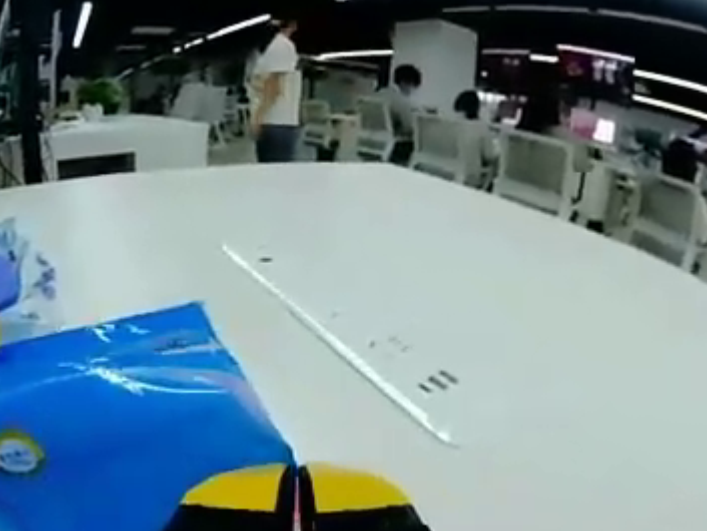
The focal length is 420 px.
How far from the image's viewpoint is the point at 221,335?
0.252 meters

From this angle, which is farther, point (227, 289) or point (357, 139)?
point (357, 139)

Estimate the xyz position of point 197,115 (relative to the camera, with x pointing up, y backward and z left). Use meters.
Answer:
(1.076, -2.712, 1.073)

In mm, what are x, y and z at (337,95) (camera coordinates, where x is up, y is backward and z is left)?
(2133, -5015, 152)

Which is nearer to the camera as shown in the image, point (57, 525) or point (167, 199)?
point (57, 525)

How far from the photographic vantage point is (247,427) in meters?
0.113

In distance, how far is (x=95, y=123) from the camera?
213.7 cm

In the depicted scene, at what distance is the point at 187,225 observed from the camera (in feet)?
1.451

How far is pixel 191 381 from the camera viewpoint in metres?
0.114

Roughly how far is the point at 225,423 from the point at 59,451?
0.050 m

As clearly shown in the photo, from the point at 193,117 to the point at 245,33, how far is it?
281.4cm

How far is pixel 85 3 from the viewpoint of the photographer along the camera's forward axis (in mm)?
3735

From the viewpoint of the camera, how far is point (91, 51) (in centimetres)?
404.4

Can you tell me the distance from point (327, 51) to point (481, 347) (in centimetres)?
551.5

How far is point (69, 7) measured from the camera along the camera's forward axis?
3.619 m

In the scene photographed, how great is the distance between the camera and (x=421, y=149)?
10.902 feet

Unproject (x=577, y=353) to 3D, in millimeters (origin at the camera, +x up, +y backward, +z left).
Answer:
(-63, -281, -170)

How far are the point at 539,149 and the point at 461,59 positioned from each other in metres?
3.187

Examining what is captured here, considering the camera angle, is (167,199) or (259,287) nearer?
(259,287)

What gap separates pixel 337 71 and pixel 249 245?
5.184m

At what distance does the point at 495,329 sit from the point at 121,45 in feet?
18.630

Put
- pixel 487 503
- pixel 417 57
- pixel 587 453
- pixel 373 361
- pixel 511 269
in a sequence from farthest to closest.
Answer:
1. pixel 417 57
2. pixel 511 269
3. pixel 373 361
4. pixel 587 453
5. pixel 487 503

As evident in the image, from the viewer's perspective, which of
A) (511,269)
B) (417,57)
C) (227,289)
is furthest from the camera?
(417,57)
